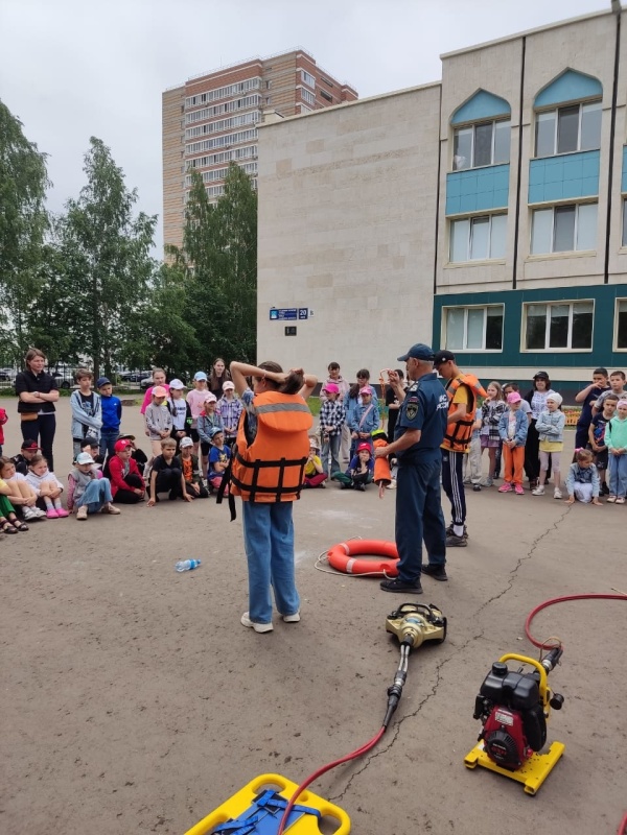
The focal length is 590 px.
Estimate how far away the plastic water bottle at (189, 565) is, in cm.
582.8
